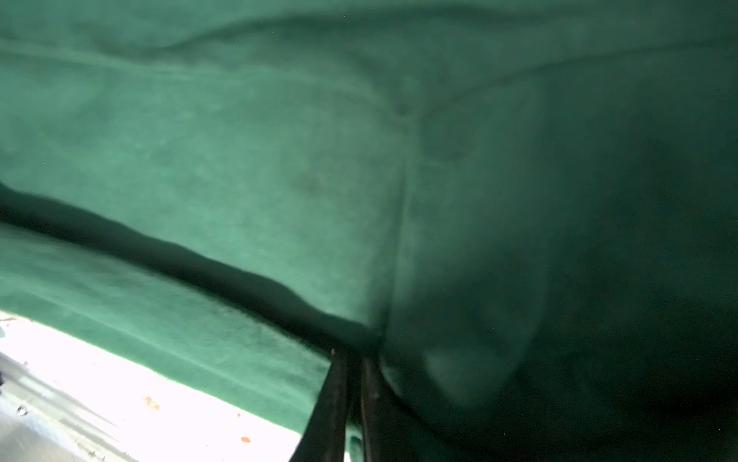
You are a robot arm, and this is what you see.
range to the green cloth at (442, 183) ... 70 mm.
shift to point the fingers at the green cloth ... Right: 24 mm and up: 65 mm.
